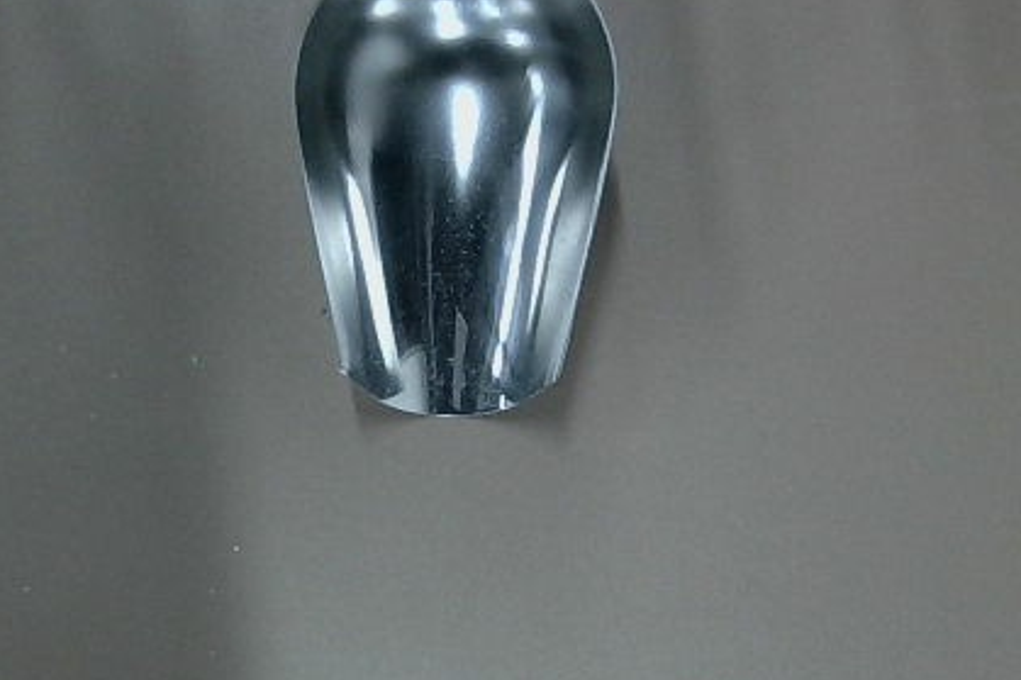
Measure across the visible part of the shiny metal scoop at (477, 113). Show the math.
Real size ≈ 9.4 cm
Opposite edges: (298, 113), (612, 113)
Size in pixels = 612 − 298 = 314 px
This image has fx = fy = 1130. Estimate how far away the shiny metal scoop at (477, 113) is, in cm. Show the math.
Distance from the camera = focal length × real size ÷ size in pixels = 1130 × 9.4 ÷ 314 = 33.8 cm
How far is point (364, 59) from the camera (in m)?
0.330
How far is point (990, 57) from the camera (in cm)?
37.2
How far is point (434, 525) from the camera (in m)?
0.370
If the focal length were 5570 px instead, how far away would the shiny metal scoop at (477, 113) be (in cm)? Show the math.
Distance from the camera = focal length × real size ÷ size in pixels = 5570 × 9.4 ÷ 314 = 166.7 cm
